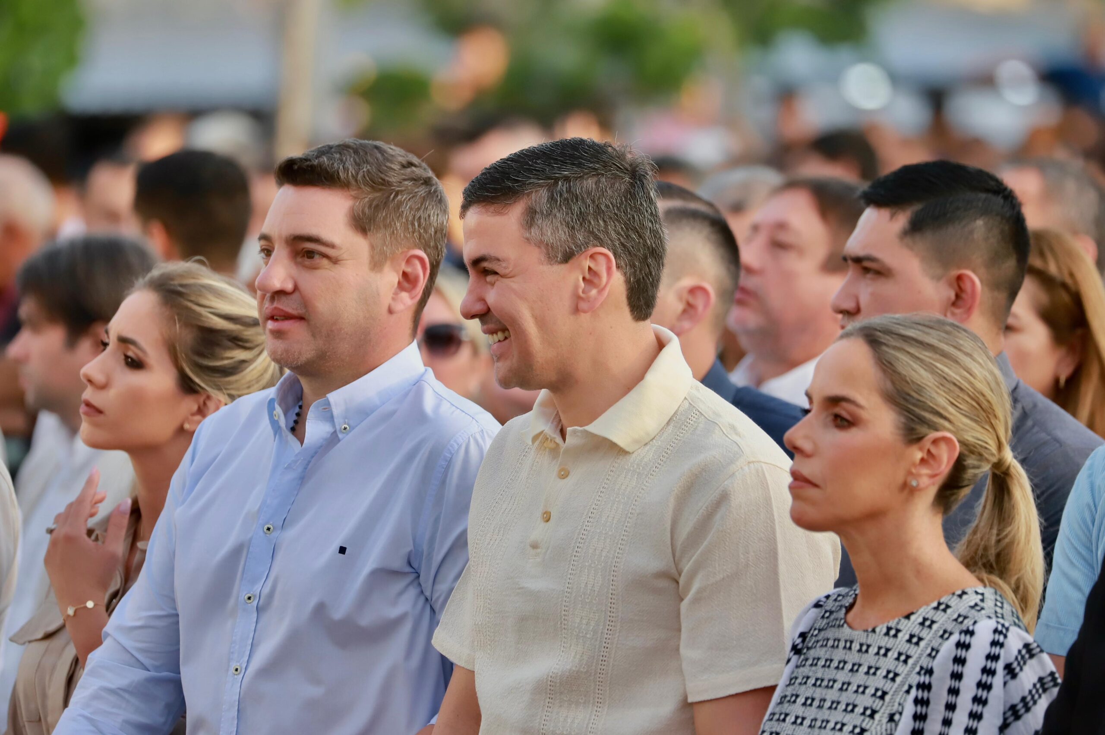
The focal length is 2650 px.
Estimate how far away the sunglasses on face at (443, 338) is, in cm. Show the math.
Edges: (419, 338), (468, 338)
Physical size: about 18.7 cm
Size in pixels = 468 - 419 = 49 px
Distance = focal length * physical size / size in pixels = 2650 * 18.7 / 49 = 1011.3 cm
